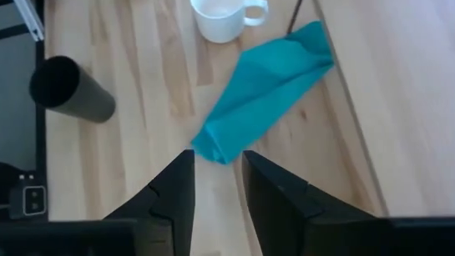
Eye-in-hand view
the black cup_width (cm) ... 6.5
the black cup depth from viewpoint (cm) ... 42.6
point-to-point distance the black cup at <65, 91>–the teal cloth at <280, 67> (cm) ... 34.5
